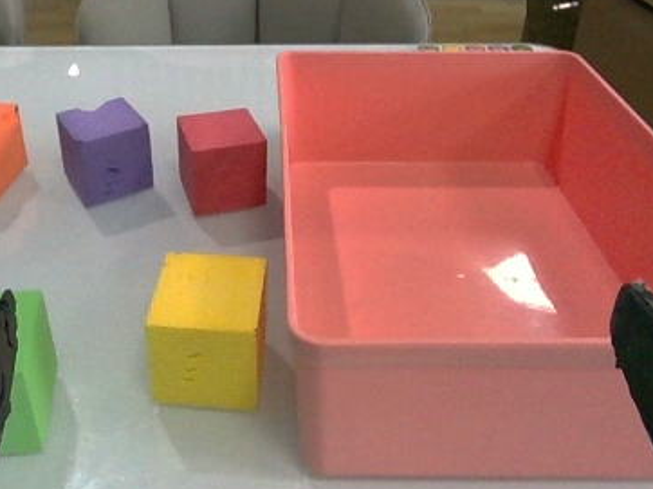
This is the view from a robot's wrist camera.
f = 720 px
Q: For a two-finger grasp, how wide is the yellow cube? In inches, please. Digits only.
A: 2.4
Q: If I drew a straight line from the yellow cube at 208,311 to the pink bin at 480,197, how long would it be? In inches, please. Digits only.
A: 11.6
Q: what depth is the pink bin at
In inches, please. Digits only.
A: 22.9
